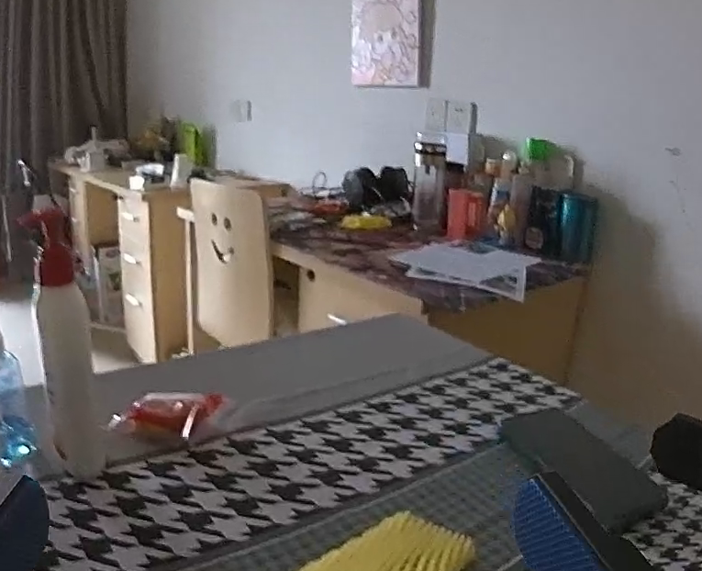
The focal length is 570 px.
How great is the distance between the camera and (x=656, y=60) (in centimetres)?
102.4

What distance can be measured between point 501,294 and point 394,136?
34.89 inches

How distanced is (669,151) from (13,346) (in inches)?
103.26

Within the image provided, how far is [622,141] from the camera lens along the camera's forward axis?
1.133 metres

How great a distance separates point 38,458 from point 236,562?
0.196 meters

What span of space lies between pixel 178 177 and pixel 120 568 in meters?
1.806

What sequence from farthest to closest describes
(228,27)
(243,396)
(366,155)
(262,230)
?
(228,27) > (366,155) > (262,230) > (243,396)

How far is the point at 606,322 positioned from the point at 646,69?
580 mm

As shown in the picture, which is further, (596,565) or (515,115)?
(515,115)

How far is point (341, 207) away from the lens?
151.2cm

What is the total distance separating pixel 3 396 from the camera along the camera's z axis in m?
0.366

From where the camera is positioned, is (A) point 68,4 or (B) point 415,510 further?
(A) point 68,4

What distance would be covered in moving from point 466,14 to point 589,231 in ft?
2.198

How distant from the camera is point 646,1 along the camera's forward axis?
3.297 feet

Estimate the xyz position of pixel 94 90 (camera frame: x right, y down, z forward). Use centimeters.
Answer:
(-169.5, -135.2, 339.1)

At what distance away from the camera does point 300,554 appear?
1.095 ft

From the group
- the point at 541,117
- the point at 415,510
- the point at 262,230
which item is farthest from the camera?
the point at 541,117

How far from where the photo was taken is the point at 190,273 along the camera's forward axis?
1585 millimetres

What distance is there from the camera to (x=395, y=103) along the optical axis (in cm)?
165.5

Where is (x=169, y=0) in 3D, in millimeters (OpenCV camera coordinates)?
(-978, -1634, 2795)

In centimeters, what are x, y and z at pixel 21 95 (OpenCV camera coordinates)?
(-209.6, -127.5, 307.8)

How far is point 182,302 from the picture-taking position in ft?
6.458

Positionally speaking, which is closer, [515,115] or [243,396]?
[243,396]
